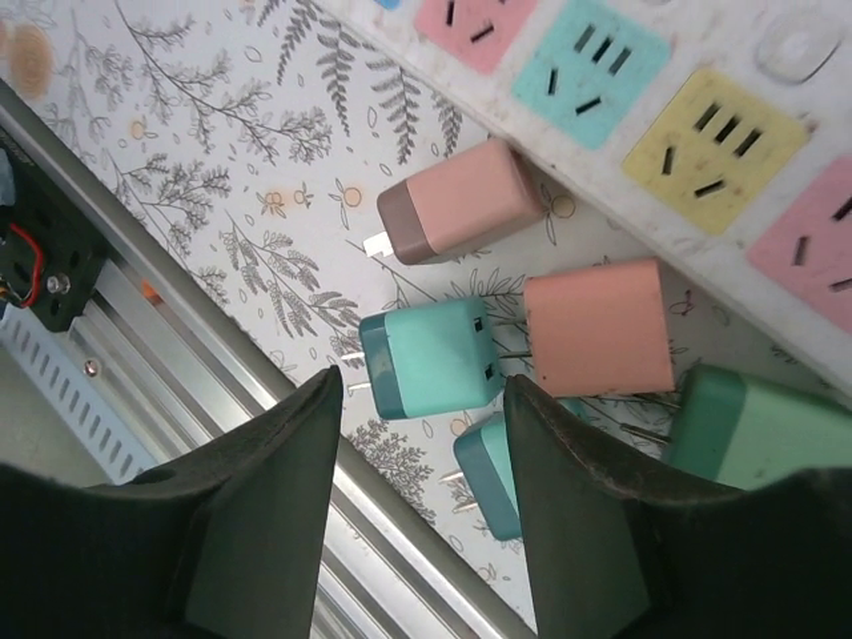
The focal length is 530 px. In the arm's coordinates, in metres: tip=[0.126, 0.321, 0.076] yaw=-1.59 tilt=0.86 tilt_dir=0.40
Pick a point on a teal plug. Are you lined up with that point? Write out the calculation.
Teal plug: at (433, 357)
Spot straight below the gripper: (471, 361)
Gap right in the picture ≈ -0.013 m
Gap up in the picture ≈ 0.001 m
Picture right, in the arm's axes = (cos(yaw), sin(yaw)) = (cos(-1.59), sin(-1.59)) = (-0.019, -1.000)
Picture up, in the arm's axes = (-sin(yaw), cos(yaw)) = (1.000, -0.019)
Move = gap right × picture right + gap up × picture up = -0.013 × (-0.019, -1.000) + 0.001 × (1.000, -0.019) = (0.001, 0.013) m
Goal = tip + move = (0.126, 0.321) + (0.001, 0.013) = (0.127, 0.334) m
Distance to move = √(0.001² + 0.013²) = 0.013 m
Lined up (within 0.02 m)? 0.013 < 0.02, so yes
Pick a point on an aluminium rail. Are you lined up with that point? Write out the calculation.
Aluminium rail: at (250, 357)
Spot straight below the gripper: (471, 361)
Gap right in the picture ≈ -0.125 m
Gap up in the picture ≈ -0.012 m
Picture right, in the arm's axes = (cos(yaw), sin(yaw)) = (cos(-1.59), sin(-1.59)) = (-0.019, -1.000)
Picture up, in the arm's axes = (-sin(yaw), cos(yaw)) = (1.000, -0.019)
Move = gap right × picture right + gap up × picture up = -0.125 × (-0.019, -1.000) + (-0.012) × (1.000, -0.019) = (-0.010, 0.125) m
Goal = tip + move = (0.126, 0.321) + (-0.010, 0.125) = (0.116, 0.446) m
Distance to move = √((-0.010)² + 0.125²) = 0.125 m
Lined up (within 0.02 m)? 0.125 ≥ 0.02, so no
